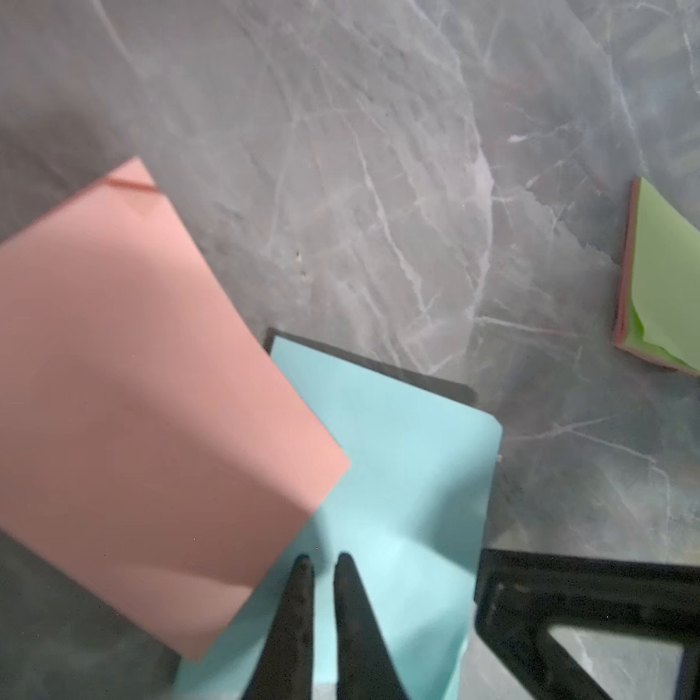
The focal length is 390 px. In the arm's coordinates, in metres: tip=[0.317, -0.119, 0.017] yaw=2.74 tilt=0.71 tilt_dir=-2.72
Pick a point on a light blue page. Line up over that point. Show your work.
Light blue page: at (404, 511)
Spot straight below the gripper: (323, 568)
Gap right in the picture ≈ 0.026 m
Gap up in the picture ≈ 0.009 m
Picture right, in the arm's axes = (cos(yaw), sin(yaw)) = (cos(2.74), sin(2.74)) = (-0.920, 0.391)
Picture up, in the arm's axes = (-sin(yaw), cos(yaw)) = (-0.391, -0.920)
Move = gap right × picture right + gap up × picture up = 0.026 × (-0.920, 0.391) + 0.009 × (-0.391, -0.920) = (-0.027, 0.002) m
New position = tip + move = (0.317, -0.119) + (-0.027, 0.002) = (0.290, -0.117) m
Distance to move = √((-0.027)² + 0.002²) = 0.027 m
Lined up before moving (within 0.02 m)? 0.027 ≥ 0.02, so no
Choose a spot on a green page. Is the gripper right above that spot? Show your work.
Green page: at (669, 329)
Spot straight below the gripper: (323, 568)
Gap right in the picture ≈ 0.181 m
Gap up in the picture ≈ 0.063 m
Picture right, in the arm's axes = (cos(yaw), sin(yaw)) = (cos(2.74), sin(2.74)) = (-0.920, 0.391)
Picture up, in the arm's axes = (-sin(yaw), cos(yaw)) = (-0.391, -0.920)
Move = gap right × picture right + gap up × picture up = 0.181 × (-0.920, 0.391) + 0.063 × (-0.391, -0.920) = (-0.191, 0.013) m
New position = tip + move = (0.317, -0.119) + (-0.191, 0.013) = (0.126, -0.106) m
Distance to move = √((-0.191)² + 0.013²) = 0.191 m
Lined up (within 0.02 m)? 0.191 ≥ 0.02, so no
